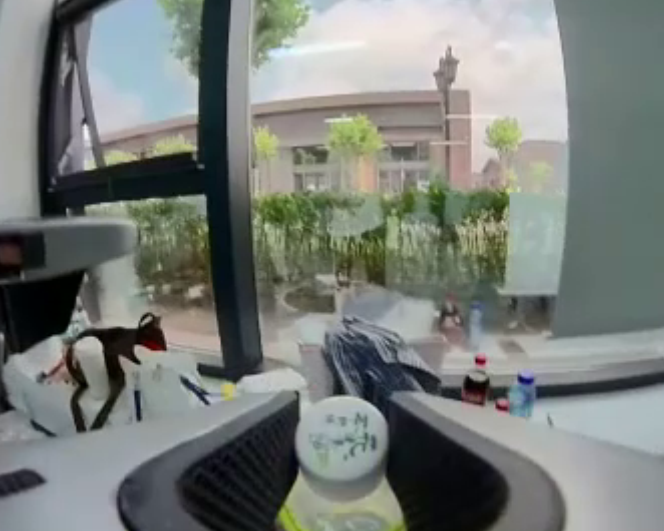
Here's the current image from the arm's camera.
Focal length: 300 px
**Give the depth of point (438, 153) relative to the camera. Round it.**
0.65 m

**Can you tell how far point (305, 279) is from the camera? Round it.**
0.85 m

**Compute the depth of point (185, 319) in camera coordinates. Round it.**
1.09 m

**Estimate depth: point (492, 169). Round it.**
0.63 m

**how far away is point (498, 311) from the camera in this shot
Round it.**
0.74 m

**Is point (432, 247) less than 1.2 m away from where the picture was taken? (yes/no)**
yes

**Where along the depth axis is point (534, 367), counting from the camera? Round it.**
0.81 m

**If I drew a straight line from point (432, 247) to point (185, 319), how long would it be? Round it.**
0.92 m

